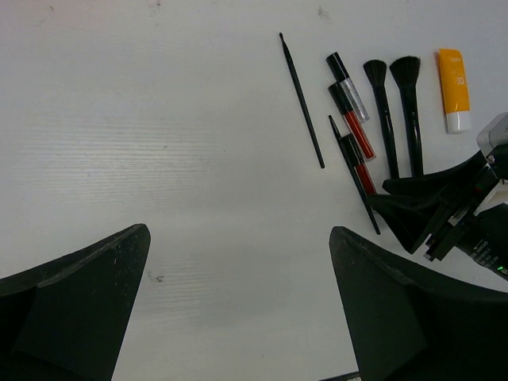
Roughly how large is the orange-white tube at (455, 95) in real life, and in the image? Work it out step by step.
Actual size ≈ 11.5 cm
Edge pixels: (449, 49), (460, 131)
Size in the image = √((460 - 449)² + (131 - 49)²) = 83 px
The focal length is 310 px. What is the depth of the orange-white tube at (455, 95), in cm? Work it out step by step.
Distance = focal length × actual size / size in the image = 310 × 11.5 / 83 = 43.0 cm
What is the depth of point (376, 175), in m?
0.390
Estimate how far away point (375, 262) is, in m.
0.096
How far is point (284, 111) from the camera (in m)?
0.351
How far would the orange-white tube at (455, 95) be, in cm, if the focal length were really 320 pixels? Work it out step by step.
Distance = focal length × actual size / size in the image = 320 × 11.5 / 83 = 44.3 cm
